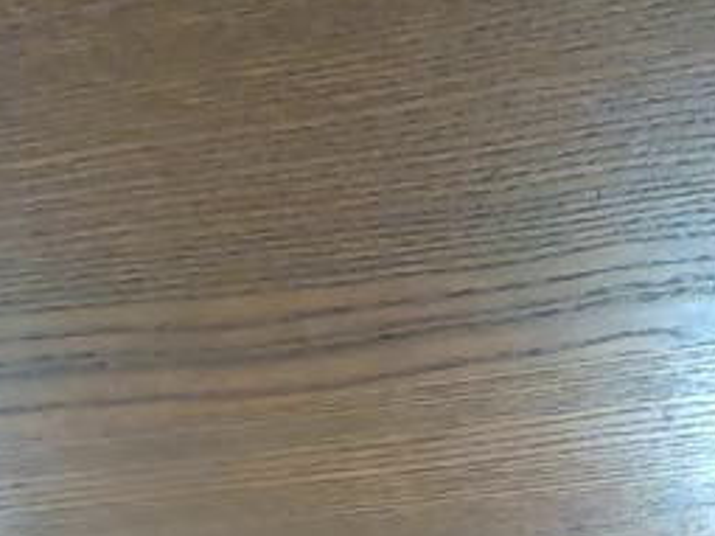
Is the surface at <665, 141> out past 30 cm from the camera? no
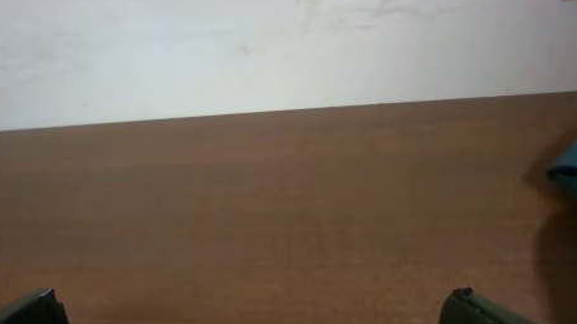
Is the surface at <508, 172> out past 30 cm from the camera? yes
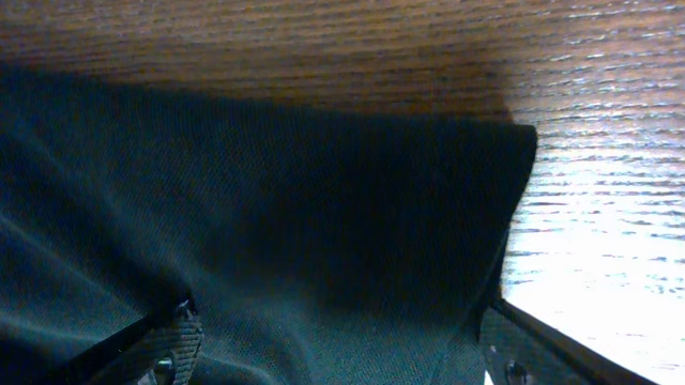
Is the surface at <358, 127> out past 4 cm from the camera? yes
